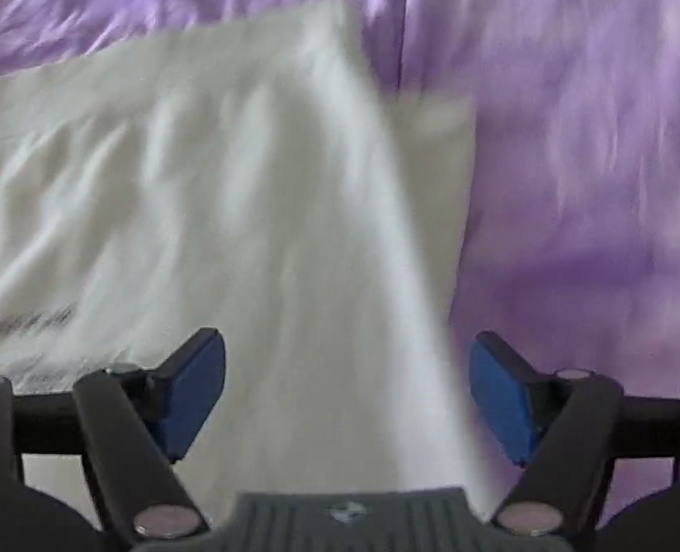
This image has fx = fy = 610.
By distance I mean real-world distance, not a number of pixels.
Q: The point at (x=520, y=268) to the point at (x=415, y=340), how far?
A: 62 mm
Q: The point at (x=216, y=78) to the point at (x=13, y=25), how far?
A: 220 mm
Q: The point at (x=375, y=409) to the point at (x=493, y=109), how far?
A: 179 mm
Q: depth from camera for the point at (x=520, y=268)
A: 278 mm
Q: In this picture, how far from the camera is the point at (x=493, y=109)?
A: 322 mm
